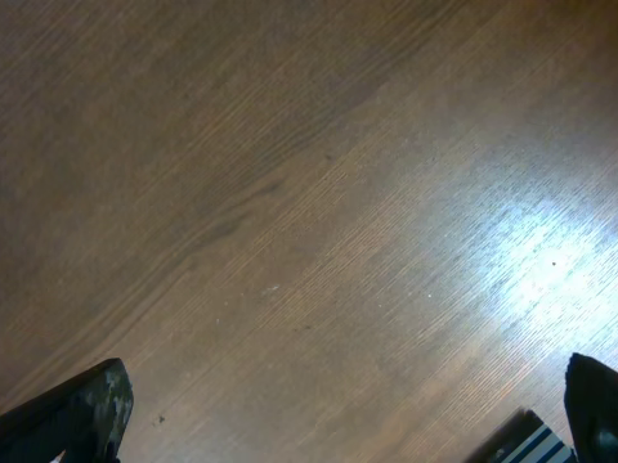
**Question:** depth of the point at 498,21
I need it in centimeters.
**Answer:** 33.1

**Question:** Farther one, the point at 444,367 or the point at 86,55?
**Answer:** point at 444,367

**Question:** Tell me how far it is between the point at 182,421 and the point at 383,238. I need it in centimeters.
**Answer:** 23.8

**Question:** From the camera, how far is the point at 255,440, in centimeters?
**Answer:** 37.7

